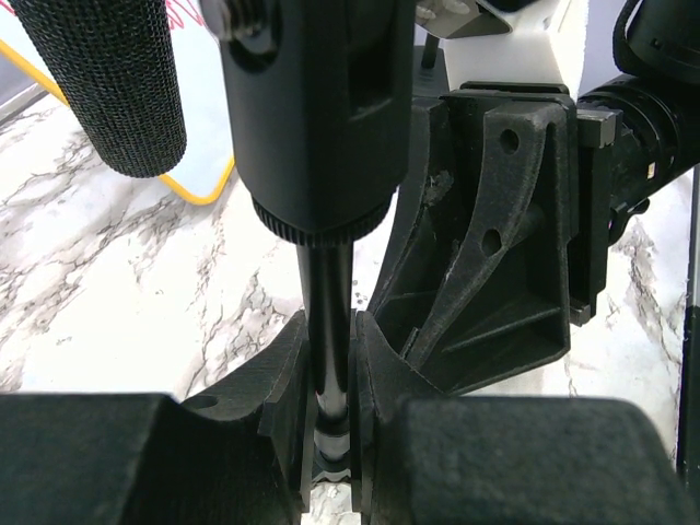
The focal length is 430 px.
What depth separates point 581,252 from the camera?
160 millimetres

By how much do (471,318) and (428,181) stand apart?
57 mm

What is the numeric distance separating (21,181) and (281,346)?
45.4 centimetres

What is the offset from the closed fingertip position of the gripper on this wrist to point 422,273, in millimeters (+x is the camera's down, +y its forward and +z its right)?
(-16, 40, 37)

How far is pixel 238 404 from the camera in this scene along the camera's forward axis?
0.230 feet

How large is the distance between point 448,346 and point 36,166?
467mm

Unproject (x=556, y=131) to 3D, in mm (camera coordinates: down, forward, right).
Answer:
(-40, 126, 60)

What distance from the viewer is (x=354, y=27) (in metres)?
0.05

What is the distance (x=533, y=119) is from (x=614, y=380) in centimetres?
29.7

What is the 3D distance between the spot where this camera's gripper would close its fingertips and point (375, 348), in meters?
0.04

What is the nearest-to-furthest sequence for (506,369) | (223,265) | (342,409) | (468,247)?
(342,409), (468,247), (506,369), (223,265)

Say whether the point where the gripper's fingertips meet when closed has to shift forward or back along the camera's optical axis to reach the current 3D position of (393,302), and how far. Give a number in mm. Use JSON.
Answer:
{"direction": "forward", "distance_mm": 36}

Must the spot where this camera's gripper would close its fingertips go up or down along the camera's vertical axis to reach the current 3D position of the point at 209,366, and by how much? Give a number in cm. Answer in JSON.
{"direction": "down", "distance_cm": 5.7}

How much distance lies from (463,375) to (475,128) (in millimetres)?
97

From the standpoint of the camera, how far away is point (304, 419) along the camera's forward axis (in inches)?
4.10

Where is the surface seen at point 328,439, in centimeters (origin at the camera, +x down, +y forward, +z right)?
(5.4, 13.5, -0.8)

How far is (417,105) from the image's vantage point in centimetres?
16.9

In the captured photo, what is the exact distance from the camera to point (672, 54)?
16.0cm

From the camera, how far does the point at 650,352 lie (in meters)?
0.35

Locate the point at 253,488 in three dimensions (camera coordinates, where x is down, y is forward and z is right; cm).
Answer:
(3.1, 6.1, -1.4)

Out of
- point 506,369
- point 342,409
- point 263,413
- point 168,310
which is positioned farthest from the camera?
point 168,310

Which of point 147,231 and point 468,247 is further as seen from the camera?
point 147,231

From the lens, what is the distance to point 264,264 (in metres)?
0.38

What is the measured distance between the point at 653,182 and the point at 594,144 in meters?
0.07

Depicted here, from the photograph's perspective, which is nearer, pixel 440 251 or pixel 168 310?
pixel 440 251

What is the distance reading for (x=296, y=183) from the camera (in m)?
0.06
